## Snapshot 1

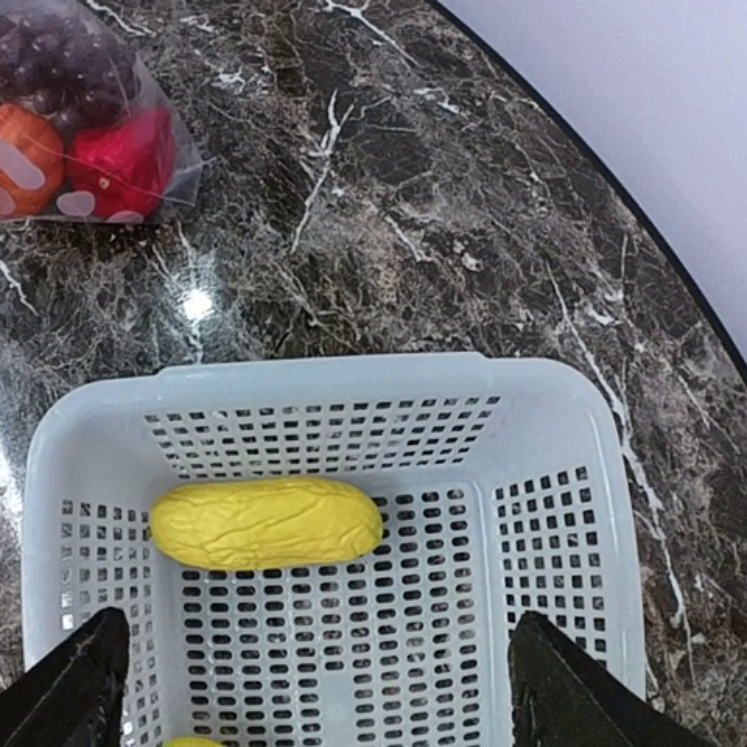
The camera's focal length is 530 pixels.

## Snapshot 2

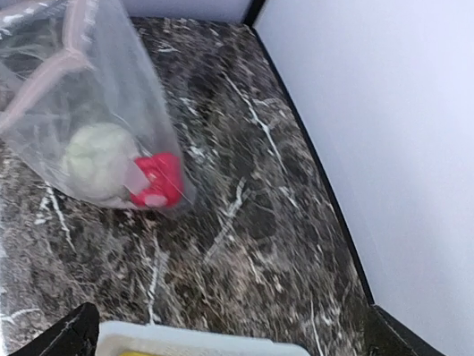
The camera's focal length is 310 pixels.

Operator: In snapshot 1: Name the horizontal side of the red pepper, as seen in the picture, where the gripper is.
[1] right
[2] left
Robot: [1] right
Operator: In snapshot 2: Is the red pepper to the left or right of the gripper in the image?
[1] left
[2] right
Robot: [1] left
